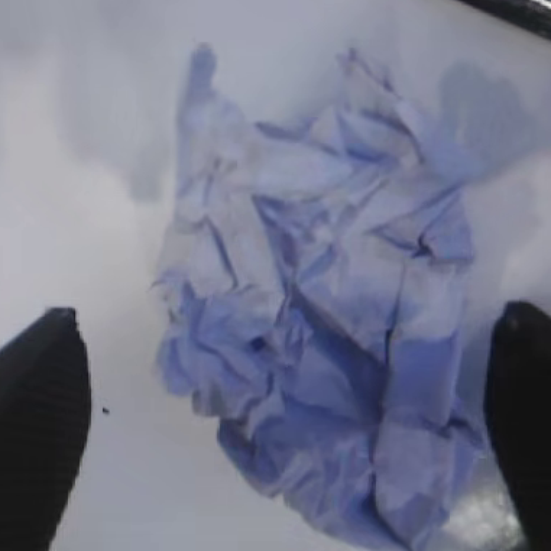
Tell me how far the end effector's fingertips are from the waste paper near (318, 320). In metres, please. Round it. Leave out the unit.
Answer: 0.01
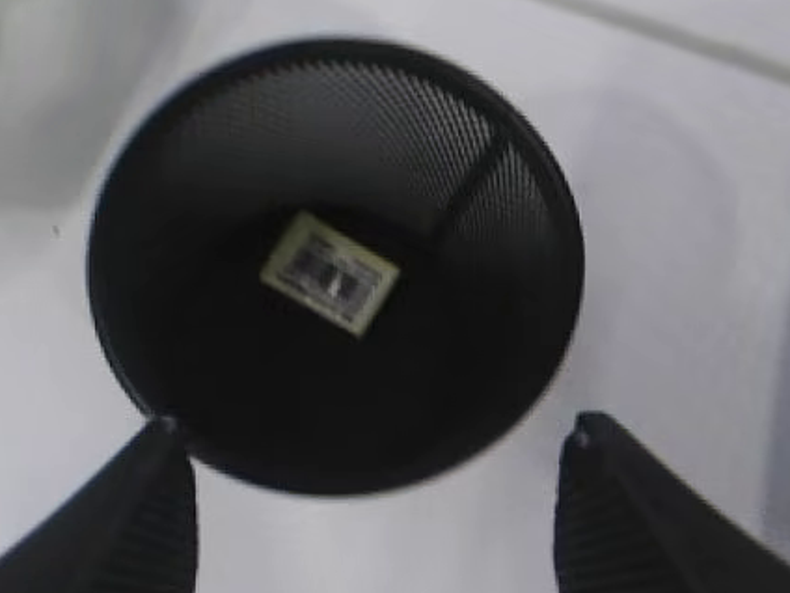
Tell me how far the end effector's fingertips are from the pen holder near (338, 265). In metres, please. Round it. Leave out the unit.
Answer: 0.13
